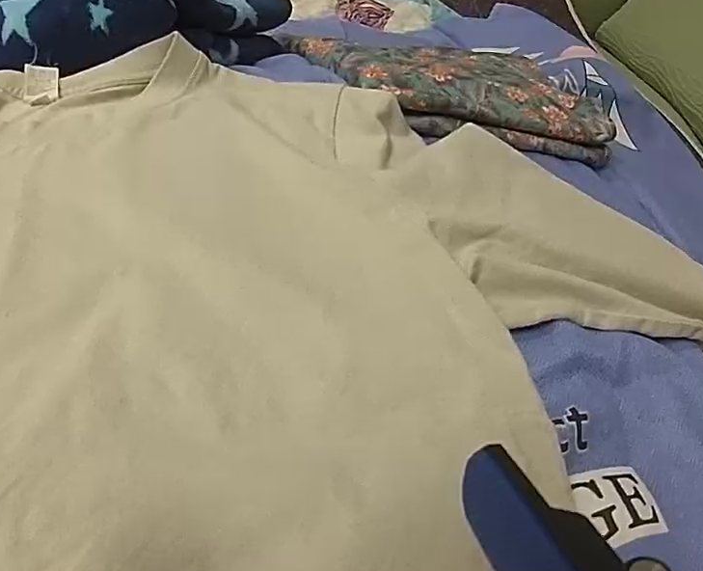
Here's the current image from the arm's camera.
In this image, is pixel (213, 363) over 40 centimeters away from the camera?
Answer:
No
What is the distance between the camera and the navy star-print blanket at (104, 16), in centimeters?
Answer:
34.8
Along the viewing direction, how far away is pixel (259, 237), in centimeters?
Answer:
25.6
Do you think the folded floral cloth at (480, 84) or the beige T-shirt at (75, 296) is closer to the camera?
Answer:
beige T-shirt
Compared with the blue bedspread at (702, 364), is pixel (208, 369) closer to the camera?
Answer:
Yes
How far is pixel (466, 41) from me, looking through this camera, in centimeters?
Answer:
73.8
